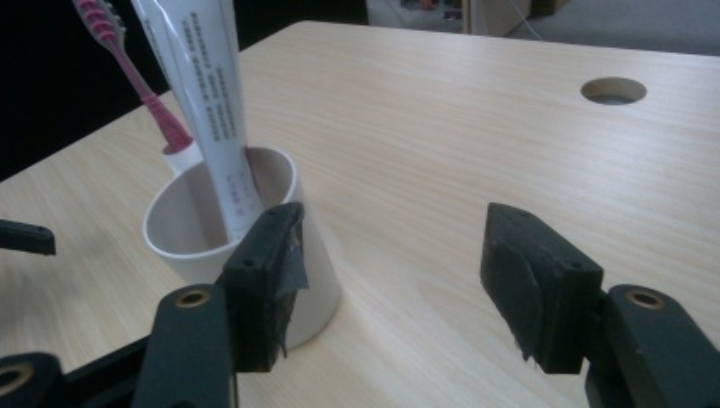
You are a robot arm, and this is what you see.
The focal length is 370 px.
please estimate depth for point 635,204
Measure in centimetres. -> 23.8 centimetres, roughly.
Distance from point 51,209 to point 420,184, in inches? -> I get 15.4 inches.
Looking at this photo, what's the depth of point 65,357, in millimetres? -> It's roughly 251 millimetres from the lens.
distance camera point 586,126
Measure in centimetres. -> Its depth is about 30.2 centimetres.
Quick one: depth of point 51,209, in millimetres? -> The depth is 392 millimetres.
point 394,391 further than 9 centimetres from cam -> Yes
